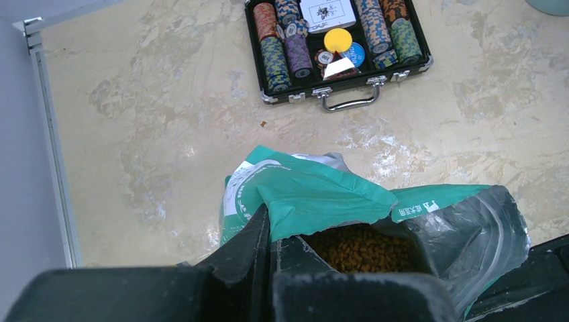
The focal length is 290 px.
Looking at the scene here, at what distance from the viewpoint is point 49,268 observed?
0.495 meters

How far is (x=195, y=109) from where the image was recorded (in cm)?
53.2

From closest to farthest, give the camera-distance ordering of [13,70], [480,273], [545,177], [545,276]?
[480,273] → [545,276] → [545,177] → [13,70]

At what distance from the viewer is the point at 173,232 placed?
1.607 feet

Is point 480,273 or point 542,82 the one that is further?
point 542,82

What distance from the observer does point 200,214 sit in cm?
49.4

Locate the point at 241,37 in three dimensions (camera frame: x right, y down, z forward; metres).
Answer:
(-0.091, -0.243, 0.557)

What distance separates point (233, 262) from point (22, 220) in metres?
0.591

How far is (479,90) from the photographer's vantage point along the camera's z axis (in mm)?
509

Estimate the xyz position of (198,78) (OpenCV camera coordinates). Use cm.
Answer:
(-17.2, -16.1, 54.5)

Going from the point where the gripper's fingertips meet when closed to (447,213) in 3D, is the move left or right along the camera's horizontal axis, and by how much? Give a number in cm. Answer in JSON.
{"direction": "right", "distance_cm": 10.1}

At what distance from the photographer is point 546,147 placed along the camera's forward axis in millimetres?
483

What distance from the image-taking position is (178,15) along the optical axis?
1.893 ft

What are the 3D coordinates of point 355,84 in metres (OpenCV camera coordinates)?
(0.117, -0.137, 0.503)

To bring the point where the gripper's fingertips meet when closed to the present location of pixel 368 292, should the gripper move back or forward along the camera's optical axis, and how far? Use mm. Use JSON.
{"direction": "back", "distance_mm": 116}

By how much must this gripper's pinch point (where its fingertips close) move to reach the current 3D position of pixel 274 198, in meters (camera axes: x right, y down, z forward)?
(0.001, -0.007, -0.004)

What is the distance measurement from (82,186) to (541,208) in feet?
2.581

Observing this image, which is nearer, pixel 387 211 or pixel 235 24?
pixel 387 211

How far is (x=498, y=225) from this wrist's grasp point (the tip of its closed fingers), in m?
0.130

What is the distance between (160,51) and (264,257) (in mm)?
591

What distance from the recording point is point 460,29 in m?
0.535

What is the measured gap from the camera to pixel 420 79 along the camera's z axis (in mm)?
519

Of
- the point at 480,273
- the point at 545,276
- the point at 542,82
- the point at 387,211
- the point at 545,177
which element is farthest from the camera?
the point at 542,82

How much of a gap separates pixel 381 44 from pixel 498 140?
260 mm

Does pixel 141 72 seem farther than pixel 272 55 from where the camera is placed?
Yes

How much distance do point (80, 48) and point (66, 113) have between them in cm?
13.8

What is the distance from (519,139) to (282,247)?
564 millimetres
